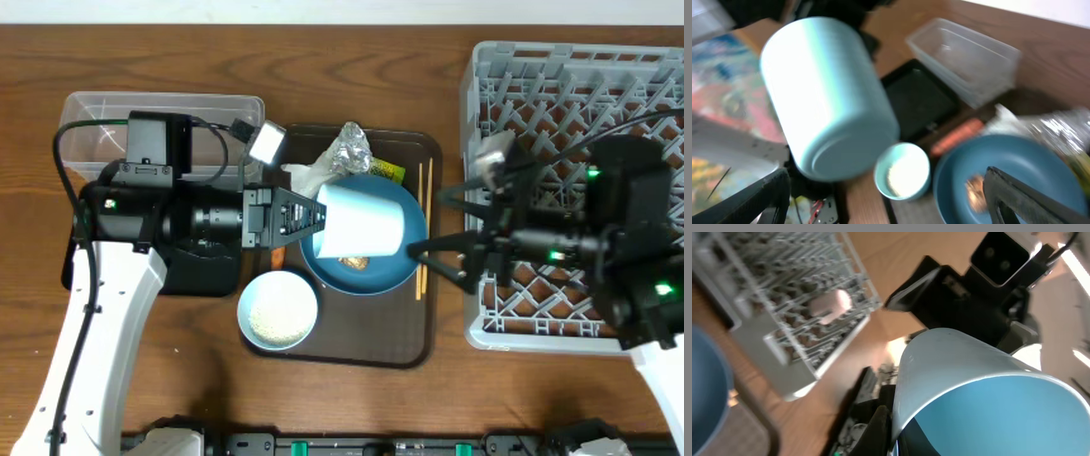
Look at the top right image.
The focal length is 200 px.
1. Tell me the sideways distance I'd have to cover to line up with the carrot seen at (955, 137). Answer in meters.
right by 0.141 meters
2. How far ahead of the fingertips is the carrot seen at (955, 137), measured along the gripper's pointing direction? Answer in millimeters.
about 298 millimeters
